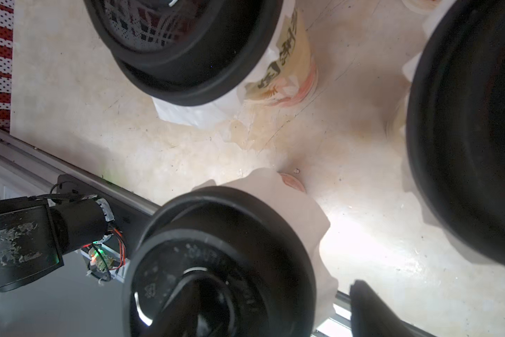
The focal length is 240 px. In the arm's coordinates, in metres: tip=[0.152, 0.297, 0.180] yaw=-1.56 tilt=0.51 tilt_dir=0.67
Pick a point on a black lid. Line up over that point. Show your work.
Black lid: at (185, 21)
Spot straight below the gripper: (325, 208)
Offset right in the picture ≈ -0.029 m
Offset up in the picture ≈ 0.100 m
Picture right, in the arm's axes = (cos(yaw), sin(yaw)) = (cos(-1.56), sin(-1.56)) = (0.011, -1.000)
Picture up, in the arm's axes = (-sin(yaw), cos(yaw)) = (1.000, 0.011)
Move = offset right * picture right + offset up * picture up = -0.029 * (0.011, -1.000) + 0.100 * (1.000, 0.011) = (0.100, 0.030) m
Goal = tip + move = (0.152, 0.297) + (0.100, 0.030) = (0.252, 0.327) m
Distance to move = sqrt(0.100^2 + 0.030^2) = 0.104 m
Lined up already (within 0.02 m)? 0.104 >= 0.02, so no
